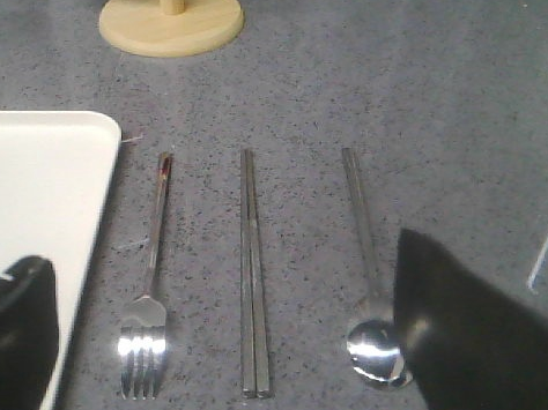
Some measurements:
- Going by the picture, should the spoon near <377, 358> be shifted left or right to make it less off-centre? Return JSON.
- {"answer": "left"}
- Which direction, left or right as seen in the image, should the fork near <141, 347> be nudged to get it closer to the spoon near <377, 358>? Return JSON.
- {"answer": "right"}
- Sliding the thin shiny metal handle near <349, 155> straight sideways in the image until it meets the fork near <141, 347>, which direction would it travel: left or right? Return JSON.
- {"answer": "left"}
